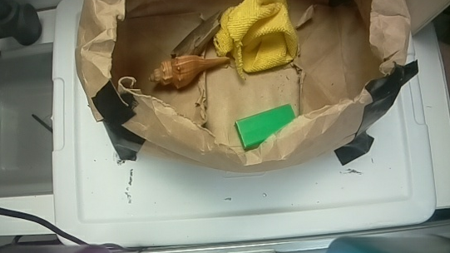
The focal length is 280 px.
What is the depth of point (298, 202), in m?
0.29
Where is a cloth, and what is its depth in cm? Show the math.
Location: (256, 32)
Edge pixels: (214, 42), (288, 18)
Apparent span = sqrt((288 - 214)^2 + (42 - 18)^2) = 78 px
Physical span ≈ 8.0 cm
Depth = focal length * physical span / apparent span = 280 * 8.0 / 78 = 28.7 cm
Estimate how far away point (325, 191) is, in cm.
29.0
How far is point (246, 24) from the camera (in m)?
0.25
